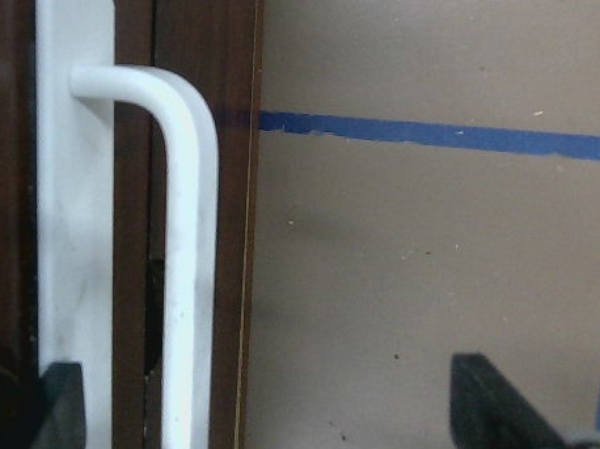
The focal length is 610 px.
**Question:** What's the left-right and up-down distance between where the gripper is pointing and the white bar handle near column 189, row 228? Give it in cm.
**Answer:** 1.8 centimeters left and 4.4 centimeters up

